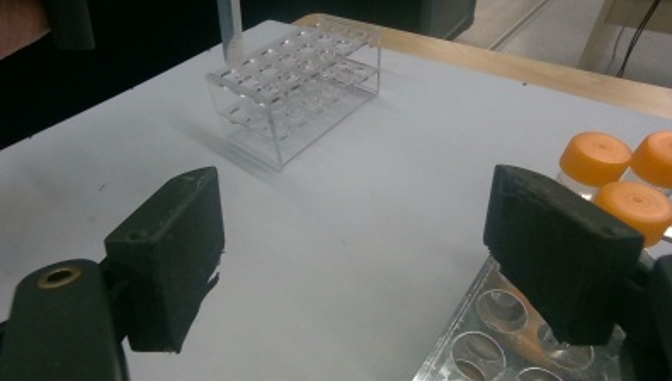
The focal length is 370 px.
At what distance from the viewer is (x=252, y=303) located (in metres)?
0.243

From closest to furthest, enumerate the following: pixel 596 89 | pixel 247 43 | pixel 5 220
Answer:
pixel 5 220
pixel 596 89
pixel 247 43

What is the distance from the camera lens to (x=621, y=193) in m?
0.121

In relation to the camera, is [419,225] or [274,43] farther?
[274,43]

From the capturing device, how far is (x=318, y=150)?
349 mm

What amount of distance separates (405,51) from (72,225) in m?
0.448

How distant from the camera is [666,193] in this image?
0.469 ft

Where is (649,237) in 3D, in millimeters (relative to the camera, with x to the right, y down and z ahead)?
(97, 14, 116)

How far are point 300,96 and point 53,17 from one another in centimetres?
19.6

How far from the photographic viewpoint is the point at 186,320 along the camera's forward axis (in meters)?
0.077

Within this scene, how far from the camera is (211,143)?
0.371 meters

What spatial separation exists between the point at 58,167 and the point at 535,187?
0.424 m

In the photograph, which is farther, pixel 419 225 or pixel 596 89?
pixel 596 89

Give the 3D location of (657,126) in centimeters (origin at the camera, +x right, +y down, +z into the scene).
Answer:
(29.1, -5.8, 33.9)

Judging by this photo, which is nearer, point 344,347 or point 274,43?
point 344,347

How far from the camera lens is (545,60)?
1816 mm

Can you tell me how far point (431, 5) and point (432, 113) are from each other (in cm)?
137.8

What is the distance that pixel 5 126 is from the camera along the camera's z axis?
1.939 feet

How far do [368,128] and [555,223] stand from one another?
299 millimetres

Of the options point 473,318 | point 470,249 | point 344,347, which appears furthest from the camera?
point 470,249

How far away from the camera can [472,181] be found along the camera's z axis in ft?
1.012

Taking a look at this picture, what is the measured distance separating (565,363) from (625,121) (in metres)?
0.308

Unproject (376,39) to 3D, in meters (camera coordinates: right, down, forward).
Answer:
(0.040, -0.148, 0.364)
